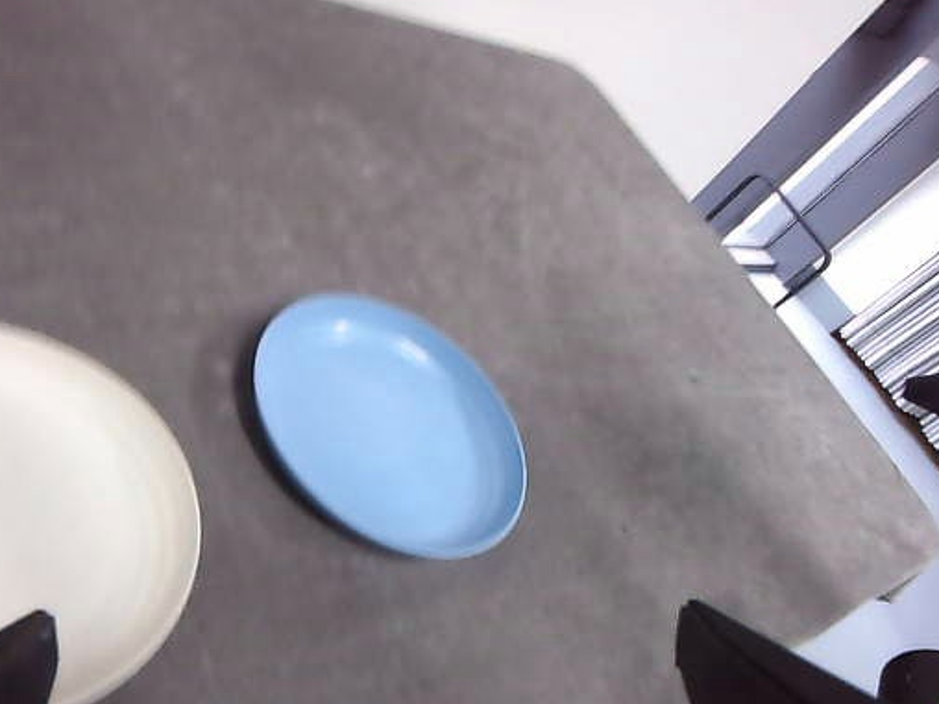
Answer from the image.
The blue plate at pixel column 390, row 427 is located 432 mm from the end effector's fingertips.
